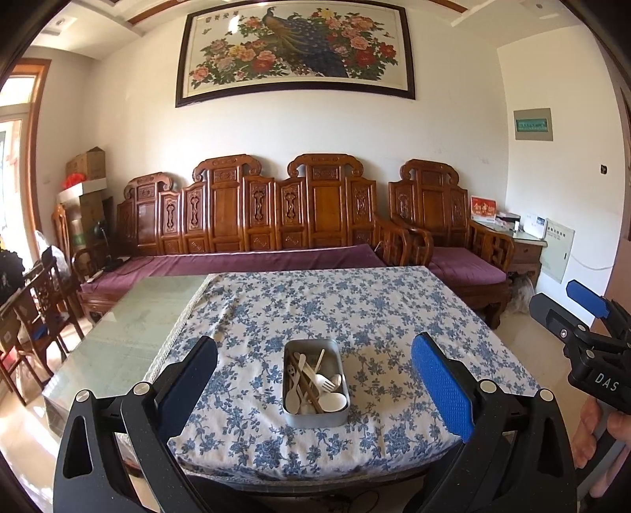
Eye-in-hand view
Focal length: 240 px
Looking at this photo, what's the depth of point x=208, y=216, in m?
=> The depth is 1.58 meters.
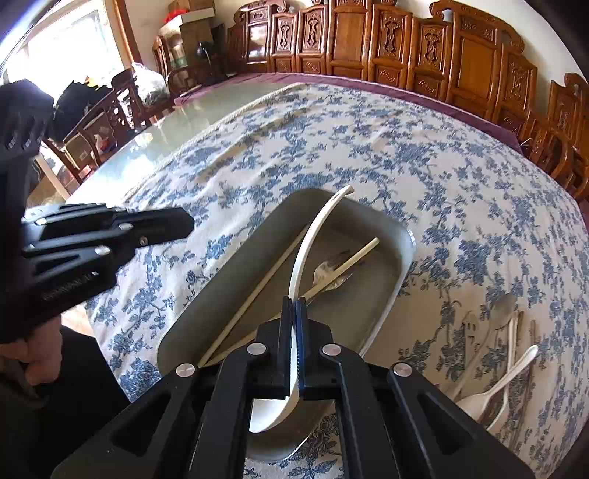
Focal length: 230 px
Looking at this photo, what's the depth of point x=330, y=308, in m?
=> The depth is 0.19 meters.
